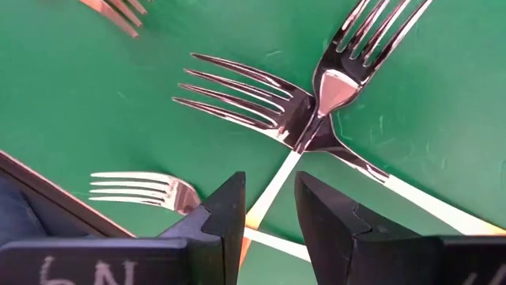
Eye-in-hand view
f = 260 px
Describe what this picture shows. Several shiny metal forks with pale handles lie on a green surface, two of them crossing each other, with black gripper jaws at the bottom edge.
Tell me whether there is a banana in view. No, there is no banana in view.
How far sideways must you move the gripper to be aligned with the orange-handled fork at (x=321, y=103)? 1.8 centimeters right.
How far ahead of the fingertips, in the direction they point, is the orange-handled fork at (x=321, y=103)? 1.0 centimeters.
